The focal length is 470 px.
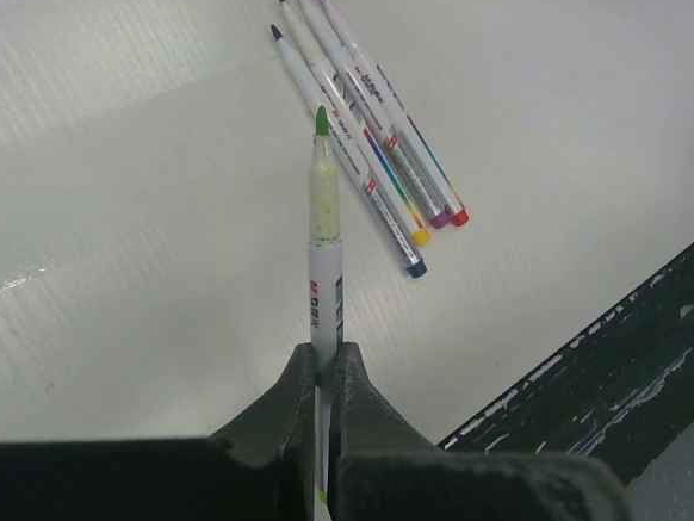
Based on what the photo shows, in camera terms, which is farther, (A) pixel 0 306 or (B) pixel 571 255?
(B) pixel 571 255

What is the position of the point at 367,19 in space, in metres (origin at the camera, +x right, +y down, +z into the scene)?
(0.010, -0.119, 0.231)

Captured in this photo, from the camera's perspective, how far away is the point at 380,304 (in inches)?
9.21

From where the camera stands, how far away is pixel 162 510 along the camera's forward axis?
0.035 meters

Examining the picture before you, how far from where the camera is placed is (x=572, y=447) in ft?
0.935

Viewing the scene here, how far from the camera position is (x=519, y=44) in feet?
0.885

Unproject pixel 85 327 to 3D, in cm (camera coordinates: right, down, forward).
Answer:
(-10.3, 2.6, 18.2)

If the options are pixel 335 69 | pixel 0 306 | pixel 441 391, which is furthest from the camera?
pixel 441 391

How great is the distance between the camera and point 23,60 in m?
0.174

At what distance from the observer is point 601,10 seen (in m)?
0.297

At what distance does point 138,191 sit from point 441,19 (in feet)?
0.584

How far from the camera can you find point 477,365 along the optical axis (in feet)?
0.849

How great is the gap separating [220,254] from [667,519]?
1.211ft

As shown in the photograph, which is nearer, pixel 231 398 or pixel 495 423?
pixel 231 398

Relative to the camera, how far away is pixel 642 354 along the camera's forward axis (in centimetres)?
31.2

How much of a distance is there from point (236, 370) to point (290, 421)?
5.07 inches

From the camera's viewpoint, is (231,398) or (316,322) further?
(231,398)

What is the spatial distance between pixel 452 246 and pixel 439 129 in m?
0.063

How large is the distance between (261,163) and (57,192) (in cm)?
8.1

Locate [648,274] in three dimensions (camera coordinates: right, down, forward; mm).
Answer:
(212, 10, 319)

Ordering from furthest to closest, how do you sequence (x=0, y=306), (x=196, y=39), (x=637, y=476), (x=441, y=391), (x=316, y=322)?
(x=637, y=476)
(x=441, y=391)
(x=196, y=39)
(x=0, y=306)
(x=316, y=322)

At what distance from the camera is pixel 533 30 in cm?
27.4

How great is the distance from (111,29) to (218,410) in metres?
0.162
